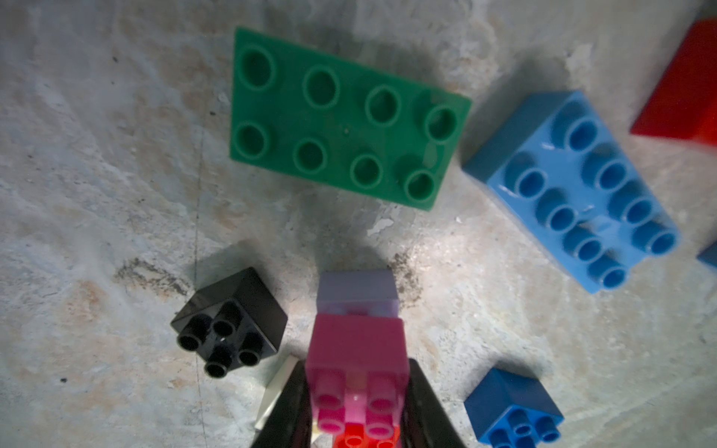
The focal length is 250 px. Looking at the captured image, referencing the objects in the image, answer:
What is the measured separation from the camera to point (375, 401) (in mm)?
86

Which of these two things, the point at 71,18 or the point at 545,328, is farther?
the point at 545,328

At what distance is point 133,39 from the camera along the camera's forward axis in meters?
0.080

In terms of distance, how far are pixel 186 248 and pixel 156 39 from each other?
0.072 metres

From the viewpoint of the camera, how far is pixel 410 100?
0.226ft

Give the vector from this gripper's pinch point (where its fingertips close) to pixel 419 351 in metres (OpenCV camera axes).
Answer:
(0.034, 0.010, 0.036)

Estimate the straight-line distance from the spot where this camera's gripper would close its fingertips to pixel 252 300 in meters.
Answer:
0.049

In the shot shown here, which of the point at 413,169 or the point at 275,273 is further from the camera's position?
the point at 275,273

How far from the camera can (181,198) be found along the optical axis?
100 mm

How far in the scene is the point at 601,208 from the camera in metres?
0.079

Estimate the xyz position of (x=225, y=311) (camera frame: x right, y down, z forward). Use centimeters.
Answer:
(-4.9, 3.0, 9.6)

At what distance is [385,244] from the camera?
0.107 meters

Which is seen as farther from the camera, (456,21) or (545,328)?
(545,328)

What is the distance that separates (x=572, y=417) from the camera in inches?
6.05

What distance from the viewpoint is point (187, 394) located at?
0.147 metres

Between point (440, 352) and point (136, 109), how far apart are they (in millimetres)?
163

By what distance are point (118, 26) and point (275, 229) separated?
0.254 feet

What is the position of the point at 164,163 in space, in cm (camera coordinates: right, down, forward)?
(-7.1, -2.3, 9.5)

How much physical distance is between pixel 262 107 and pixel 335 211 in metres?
0.044

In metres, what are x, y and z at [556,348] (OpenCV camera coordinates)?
(0.105, 0.058, 0.130)

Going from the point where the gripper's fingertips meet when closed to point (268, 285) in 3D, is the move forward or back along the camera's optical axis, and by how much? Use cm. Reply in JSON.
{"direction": "forward", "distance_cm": 2.1}

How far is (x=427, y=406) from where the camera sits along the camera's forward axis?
0.070m

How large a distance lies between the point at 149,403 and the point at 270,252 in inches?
5.13

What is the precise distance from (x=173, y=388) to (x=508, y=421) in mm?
182

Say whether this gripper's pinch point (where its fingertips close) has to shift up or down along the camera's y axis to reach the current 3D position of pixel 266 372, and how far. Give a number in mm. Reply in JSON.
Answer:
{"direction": "down", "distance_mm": 24}
